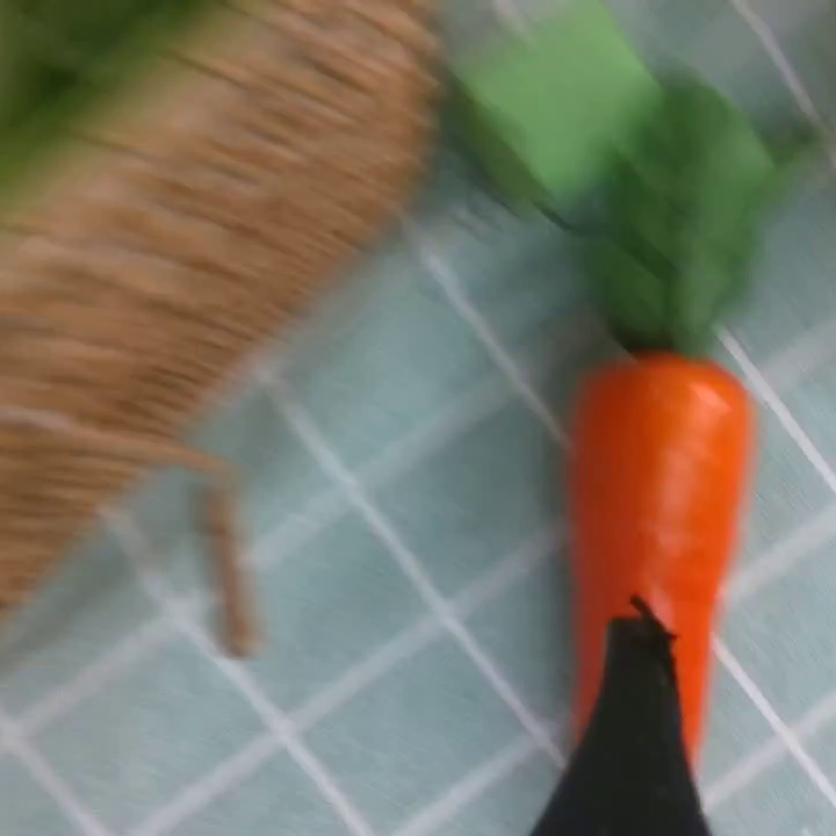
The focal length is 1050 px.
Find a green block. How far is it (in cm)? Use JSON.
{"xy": [557, 94], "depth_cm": 21.1}
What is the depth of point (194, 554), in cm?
24.5
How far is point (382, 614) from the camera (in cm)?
24.8
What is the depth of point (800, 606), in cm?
25.2
